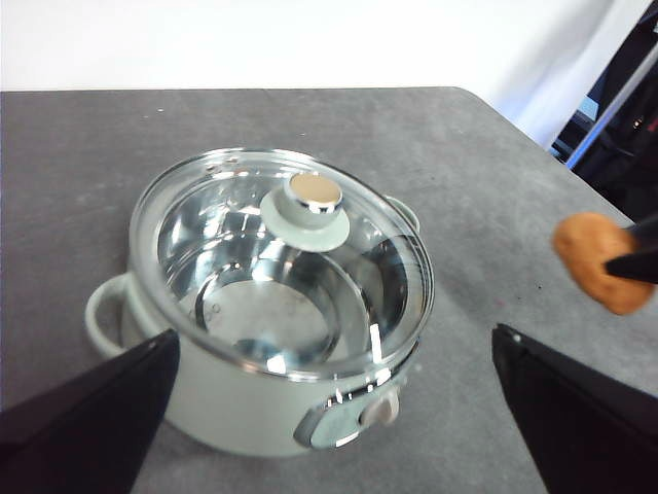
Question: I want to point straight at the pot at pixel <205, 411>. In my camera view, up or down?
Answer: down

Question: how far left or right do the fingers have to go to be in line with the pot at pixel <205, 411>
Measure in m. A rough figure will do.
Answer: left: 0.09 m

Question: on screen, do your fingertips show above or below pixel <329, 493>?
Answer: above

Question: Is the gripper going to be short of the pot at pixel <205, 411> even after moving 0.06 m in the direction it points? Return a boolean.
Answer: true

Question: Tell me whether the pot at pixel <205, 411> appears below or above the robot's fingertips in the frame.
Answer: below

